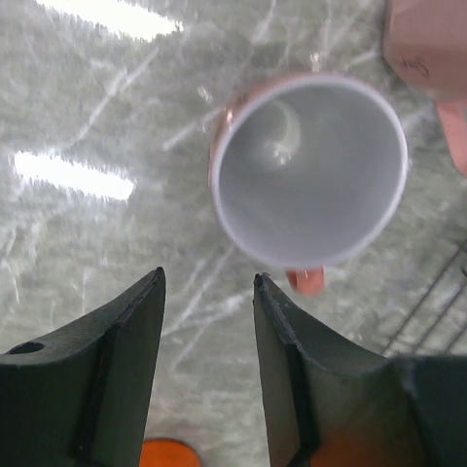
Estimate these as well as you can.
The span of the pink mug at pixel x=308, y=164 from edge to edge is 79 mm.
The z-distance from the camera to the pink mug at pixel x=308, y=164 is 249 mm.
